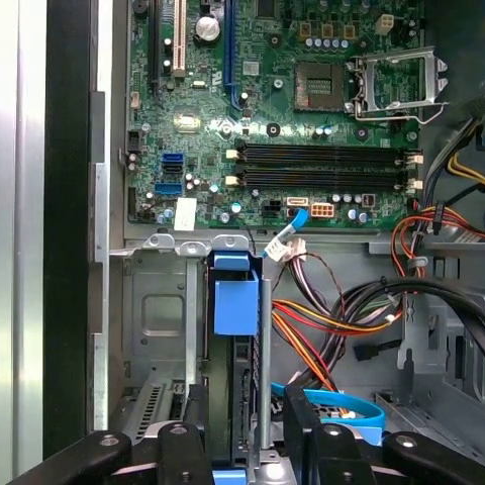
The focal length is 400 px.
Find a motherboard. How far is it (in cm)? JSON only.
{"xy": [245, 126], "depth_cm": 32.9}
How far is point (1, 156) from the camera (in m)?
0.342
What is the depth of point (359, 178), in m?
0.330
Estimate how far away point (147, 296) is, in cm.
34.2
